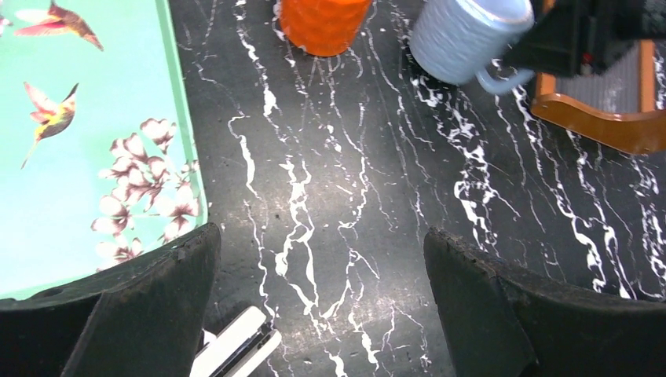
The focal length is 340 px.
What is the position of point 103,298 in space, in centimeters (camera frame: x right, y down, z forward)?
(-4.8, 2.3, 7.2)

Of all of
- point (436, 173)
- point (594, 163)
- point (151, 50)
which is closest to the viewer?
point (151, 50)

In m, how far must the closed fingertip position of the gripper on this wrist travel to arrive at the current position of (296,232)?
0.182

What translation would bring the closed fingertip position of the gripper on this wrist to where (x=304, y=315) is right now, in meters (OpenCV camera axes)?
(-0.019, 0.097, 0.165)

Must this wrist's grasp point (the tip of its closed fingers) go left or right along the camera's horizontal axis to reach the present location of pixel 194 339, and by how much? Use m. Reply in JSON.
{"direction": "left", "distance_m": 0.045}

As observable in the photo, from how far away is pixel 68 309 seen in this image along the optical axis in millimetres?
62

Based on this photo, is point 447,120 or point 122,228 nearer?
point 122,228

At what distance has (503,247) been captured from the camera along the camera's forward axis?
386 mm

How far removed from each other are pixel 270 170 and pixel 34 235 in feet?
0.652

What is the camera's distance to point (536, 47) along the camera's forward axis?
31.5cm

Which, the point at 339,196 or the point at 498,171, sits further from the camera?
the point at 498,171

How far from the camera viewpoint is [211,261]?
13.8 cm

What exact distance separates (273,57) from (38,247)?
0.270 metres

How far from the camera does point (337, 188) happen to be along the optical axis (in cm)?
34.7

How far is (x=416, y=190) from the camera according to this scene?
0.371 m

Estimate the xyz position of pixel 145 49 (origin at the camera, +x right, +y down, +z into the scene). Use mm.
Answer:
(-172, -135, 319)

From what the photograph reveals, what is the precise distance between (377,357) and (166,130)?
291 millimetres

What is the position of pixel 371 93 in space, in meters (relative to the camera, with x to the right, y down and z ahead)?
(0.050, -0.110, 0.380)

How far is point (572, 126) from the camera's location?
439 mm

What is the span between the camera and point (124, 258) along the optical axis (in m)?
0.281

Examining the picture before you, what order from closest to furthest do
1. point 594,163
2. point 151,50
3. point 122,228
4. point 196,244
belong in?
point 196,244, point 122,228, point 151,50, point 594,163

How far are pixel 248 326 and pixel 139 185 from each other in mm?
154

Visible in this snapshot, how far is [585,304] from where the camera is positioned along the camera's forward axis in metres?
0.062

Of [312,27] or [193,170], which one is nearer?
[193,170]

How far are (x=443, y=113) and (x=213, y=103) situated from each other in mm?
258

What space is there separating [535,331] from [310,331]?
26.9cm

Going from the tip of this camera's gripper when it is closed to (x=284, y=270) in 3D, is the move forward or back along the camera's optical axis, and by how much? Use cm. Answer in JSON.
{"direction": "forward", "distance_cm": 16.8}
